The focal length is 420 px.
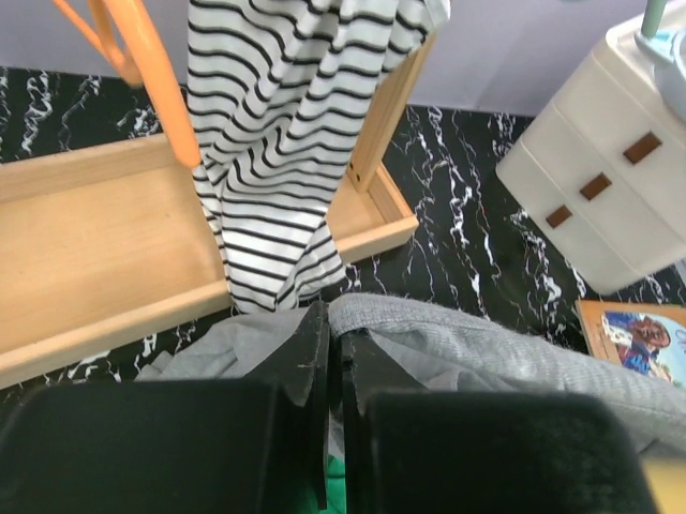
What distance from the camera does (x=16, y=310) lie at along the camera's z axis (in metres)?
0.45

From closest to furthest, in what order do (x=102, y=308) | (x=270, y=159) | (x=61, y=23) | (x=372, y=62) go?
(x=372, y=62), (x=270, y=159), (x=102, y=308), (x=61, y=23)

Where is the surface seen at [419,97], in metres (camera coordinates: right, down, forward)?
(0.133, -0.289, 0.738)

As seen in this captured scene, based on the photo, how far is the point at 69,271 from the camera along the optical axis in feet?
1.56

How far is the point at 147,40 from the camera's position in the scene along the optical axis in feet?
0.40

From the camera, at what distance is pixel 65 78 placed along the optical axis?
60.6 cm

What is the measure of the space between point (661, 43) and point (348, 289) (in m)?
0.46

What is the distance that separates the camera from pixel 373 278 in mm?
566

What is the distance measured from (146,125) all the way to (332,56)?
431 millimetres

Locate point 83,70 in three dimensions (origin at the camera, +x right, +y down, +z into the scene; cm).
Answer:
(-38.9, -28.4, 61.4)

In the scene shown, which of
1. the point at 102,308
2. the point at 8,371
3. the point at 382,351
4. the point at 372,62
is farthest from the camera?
the point at 102,308

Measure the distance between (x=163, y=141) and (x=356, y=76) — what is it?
1.105ft

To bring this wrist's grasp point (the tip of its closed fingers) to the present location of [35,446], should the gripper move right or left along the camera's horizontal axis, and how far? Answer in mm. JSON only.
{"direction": "left", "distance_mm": 21}

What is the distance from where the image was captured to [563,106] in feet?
1.84

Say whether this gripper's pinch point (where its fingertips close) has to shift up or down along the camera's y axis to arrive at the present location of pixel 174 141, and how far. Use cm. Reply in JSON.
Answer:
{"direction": "up", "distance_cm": 6.0}

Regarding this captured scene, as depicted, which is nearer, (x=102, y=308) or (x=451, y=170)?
(x=102, y=308)

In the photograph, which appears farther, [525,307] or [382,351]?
[525,307]

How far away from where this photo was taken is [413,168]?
0.67 m

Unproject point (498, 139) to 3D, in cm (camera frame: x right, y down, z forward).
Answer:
(27.8, -21.9, 74.9)

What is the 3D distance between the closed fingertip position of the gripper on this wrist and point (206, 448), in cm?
11.3

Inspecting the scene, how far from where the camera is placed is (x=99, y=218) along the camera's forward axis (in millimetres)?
513

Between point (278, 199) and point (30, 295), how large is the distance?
0.985 feet

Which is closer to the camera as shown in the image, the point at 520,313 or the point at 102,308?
the point at 102,308

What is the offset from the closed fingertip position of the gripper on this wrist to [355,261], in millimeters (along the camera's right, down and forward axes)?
(16, -18, 421)

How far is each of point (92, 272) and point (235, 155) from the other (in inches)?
9.59

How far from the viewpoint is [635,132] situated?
1.631 ft

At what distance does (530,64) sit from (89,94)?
697mm
